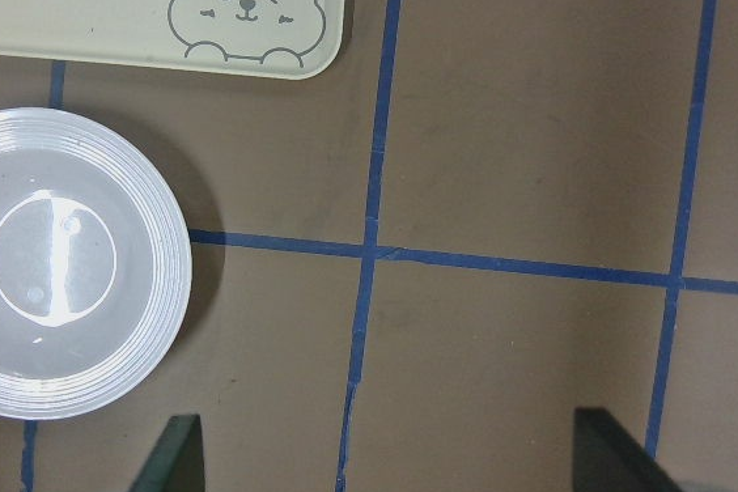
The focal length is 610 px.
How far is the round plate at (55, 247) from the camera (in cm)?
43.8
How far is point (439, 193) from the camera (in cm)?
46.3
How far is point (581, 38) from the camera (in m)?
0.46
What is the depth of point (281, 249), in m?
0.47
